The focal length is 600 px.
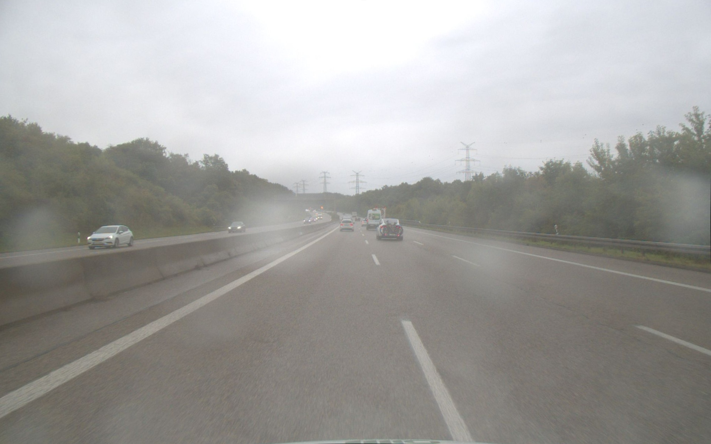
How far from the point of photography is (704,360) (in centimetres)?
672

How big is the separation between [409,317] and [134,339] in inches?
165

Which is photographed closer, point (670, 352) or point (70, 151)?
point (670, 352)

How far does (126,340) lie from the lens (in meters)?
7.59

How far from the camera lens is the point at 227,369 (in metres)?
6.23

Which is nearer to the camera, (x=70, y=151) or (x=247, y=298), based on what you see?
(x=247, y=298)

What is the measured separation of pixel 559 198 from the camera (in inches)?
1781

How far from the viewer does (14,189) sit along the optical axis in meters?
49.3

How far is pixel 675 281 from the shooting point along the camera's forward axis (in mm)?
15695

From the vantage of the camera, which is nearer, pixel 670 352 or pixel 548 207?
pixel 670 352

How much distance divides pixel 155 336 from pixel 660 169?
32276mm

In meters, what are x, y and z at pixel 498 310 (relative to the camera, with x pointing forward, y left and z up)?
(10.48, -2.41, -1.54)

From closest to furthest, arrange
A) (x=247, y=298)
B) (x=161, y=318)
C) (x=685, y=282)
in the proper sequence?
(x=161, y=318)
(x=247, y=298)
(x=685, y=282)

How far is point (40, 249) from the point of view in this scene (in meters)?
43.0

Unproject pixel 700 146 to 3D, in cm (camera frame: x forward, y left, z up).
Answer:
(3661, -2076, 422)

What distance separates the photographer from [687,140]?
100 feet

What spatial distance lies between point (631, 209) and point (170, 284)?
28.2 metres

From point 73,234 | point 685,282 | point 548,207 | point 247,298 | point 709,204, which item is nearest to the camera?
point 247,298

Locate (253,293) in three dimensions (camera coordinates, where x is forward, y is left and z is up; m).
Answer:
(12.42, 2.24, -1.48)

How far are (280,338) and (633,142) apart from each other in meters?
36.4

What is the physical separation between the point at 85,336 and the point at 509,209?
2270 inches

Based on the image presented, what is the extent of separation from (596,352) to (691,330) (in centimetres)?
246

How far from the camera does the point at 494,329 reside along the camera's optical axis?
338 inches
